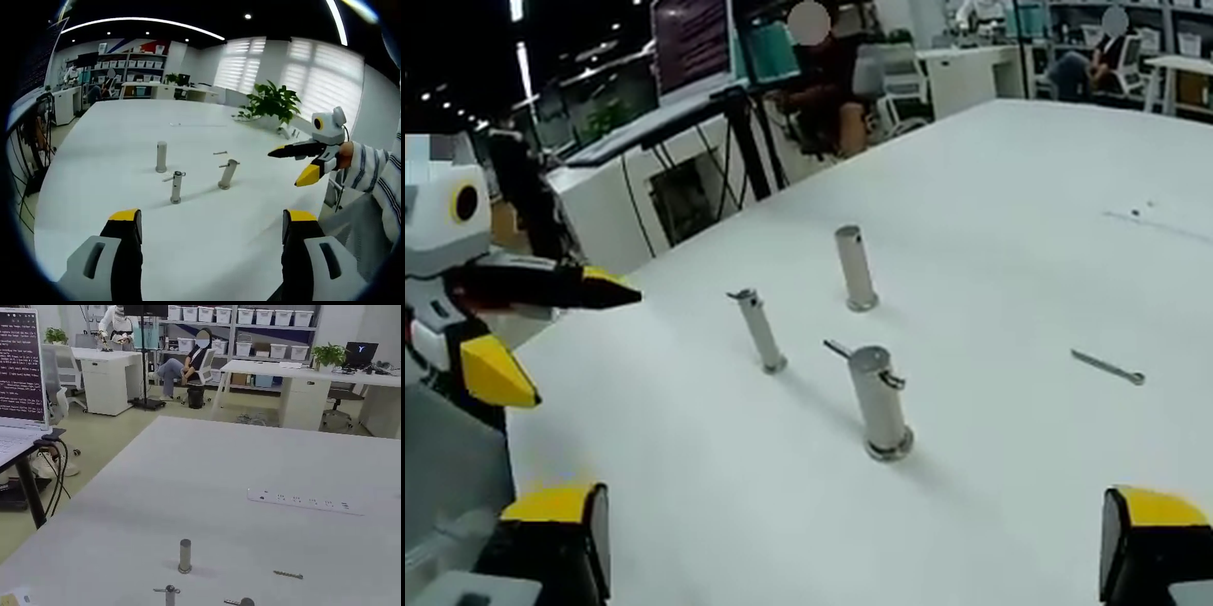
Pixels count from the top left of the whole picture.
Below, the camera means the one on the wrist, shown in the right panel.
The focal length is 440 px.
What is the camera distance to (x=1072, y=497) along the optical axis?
0.165 metres

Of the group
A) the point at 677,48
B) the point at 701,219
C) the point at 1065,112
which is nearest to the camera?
the point at 677,48

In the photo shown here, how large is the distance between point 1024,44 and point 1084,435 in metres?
3.892

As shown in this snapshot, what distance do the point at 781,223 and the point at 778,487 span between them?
1.232ft

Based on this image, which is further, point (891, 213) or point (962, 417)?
point (891, 213)

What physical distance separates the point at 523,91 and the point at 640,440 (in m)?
5.788

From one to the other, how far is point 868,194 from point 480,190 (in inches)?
17.92

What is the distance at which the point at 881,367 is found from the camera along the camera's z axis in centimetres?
18.8

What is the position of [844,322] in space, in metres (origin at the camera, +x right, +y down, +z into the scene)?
(0.027, 0.015, 0.336)

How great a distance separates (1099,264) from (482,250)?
47.4cm

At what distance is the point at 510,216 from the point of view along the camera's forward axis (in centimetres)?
406.3

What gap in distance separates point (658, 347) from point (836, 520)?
0.241 meters

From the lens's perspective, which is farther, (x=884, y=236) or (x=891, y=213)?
(x=891, y=213)

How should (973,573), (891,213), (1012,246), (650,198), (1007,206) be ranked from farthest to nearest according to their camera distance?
1. (650,198)
2. (891,213)
3. (1007,206)
4. (1012,246)
5. (973,573)

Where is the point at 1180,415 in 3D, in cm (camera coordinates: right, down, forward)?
(20.7, 6.4, 17.2)

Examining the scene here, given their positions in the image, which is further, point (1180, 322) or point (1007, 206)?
point (1007, 206)

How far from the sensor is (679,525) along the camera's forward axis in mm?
215

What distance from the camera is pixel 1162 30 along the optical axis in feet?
8.827

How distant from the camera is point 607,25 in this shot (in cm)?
421.6

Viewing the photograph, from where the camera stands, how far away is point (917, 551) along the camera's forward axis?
171 mm

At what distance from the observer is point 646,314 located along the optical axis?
0.437 meters

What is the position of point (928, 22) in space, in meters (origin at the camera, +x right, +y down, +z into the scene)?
(1.592, -3.880, 4.958)

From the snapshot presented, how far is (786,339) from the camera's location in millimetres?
338
